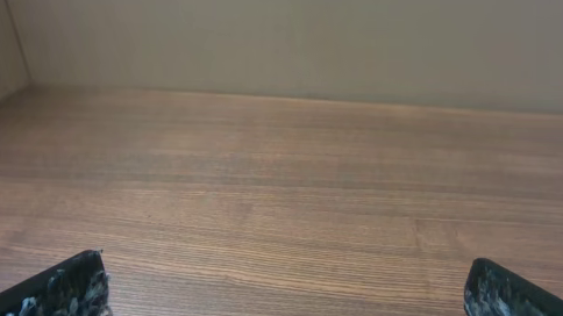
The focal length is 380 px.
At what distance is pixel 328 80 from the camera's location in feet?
2.017

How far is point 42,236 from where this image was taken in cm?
35.2

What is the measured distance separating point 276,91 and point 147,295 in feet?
1.366

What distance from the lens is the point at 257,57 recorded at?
61.1cm

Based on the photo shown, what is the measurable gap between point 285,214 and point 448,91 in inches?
14.94

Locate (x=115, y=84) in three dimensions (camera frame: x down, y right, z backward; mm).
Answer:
(-132, -295, -672)

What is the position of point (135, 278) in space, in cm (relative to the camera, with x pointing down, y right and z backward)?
(9.7, -11.8, -31.1)

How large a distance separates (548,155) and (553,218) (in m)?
0.142

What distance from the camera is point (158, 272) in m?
0.317

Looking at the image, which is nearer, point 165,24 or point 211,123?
point 211,123

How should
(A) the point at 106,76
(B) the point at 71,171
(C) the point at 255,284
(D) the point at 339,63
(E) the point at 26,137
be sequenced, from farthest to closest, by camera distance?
(A) the point at 106,76 → (D) the point at 339,63 → (E) the point at 26,137 → (B) the point at 71,171 → (C) the point at 255,284

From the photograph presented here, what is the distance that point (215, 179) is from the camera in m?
0.430

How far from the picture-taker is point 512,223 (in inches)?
14.33

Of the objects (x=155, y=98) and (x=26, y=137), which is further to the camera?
(x=155, y=98)

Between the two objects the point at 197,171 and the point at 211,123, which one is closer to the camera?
the point at 197,171

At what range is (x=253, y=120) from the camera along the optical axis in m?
0.558

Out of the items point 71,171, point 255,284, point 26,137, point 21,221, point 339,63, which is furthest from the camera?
point 339,63

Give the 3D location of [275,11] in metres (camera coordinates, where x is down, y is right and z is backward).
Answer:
(-0.226, -0.010, -0.568)

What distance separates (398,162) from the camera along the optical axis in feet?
1.503

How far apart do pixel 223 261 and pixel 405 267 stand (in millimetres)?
154

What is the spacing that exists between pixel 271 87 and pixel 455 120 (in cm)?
29.6

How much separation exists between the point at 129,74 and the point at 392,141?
46.0cm

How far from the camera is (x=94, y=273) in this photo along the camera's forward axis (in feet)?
0.303
